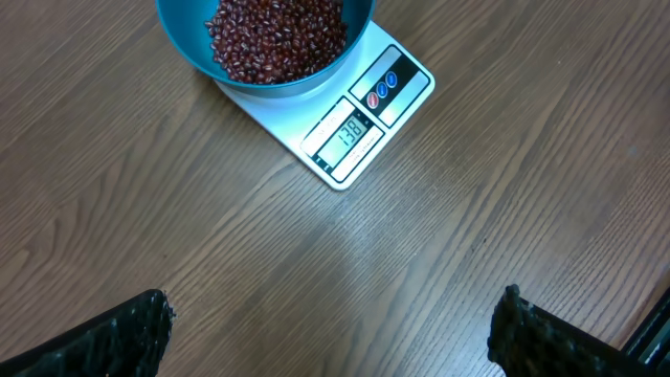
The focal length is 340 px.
**Question:** What's the camera's distance to the surface at x=410, y=342 (inches)?
**Answer:** 12.7 in

**Question:** What's the camera's distance to the surface at x=296, y=252 (inches)?
**Answer:** 13.1 in

**Question:** What's the camera's distance to the surface at x=429, y=183 (inches)?
**Answer:** 13.5 in

